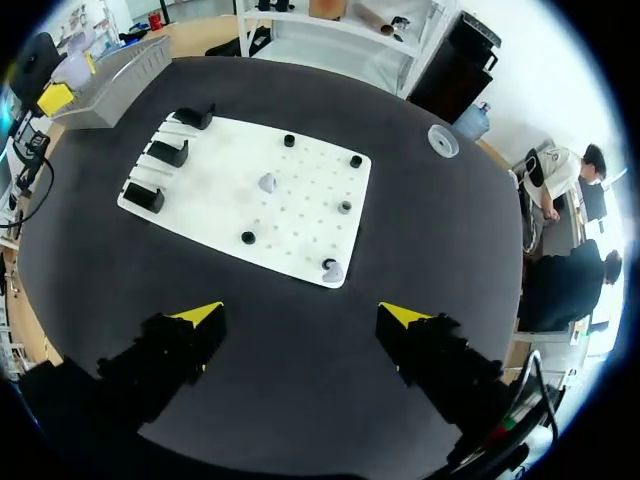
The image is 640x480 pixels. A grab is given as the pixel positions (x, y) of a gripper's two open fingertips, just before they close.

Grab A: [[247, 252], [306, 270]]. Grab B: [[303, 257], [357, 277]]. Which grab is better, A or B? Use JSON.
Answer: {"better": "B", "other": "misses"}

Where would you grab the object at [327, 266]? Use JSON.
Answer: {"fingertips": [[310, 266], [347, 274]]}

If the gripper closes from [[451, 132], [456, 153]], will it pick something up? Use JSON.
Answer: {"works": false, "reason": "finger_hits_object"}

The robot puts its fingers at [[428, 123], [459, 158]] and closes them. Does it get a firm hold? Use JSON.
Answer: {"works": true}

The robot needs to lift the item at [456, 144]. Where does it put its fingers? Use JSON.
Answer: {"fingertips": [[422, 122], [461, 153]]}

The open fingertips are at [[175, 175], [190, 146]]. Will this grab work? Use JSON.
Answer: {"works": true}

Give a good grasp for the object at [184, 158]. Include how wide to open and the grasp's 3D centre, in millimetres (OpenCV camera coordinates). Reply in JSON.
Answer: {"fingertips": [[164, 173], [181, 144]], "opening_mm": 43, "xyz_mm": [-162, -90, 205]}

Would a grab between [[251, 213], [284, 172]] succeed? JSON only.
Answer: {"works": true}

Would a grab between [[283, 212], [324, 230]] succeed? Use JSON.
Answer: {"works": false, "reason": "misses"}

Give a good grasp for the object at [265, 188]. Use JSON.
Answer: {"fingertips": [[250, 195], [285, 191]]}

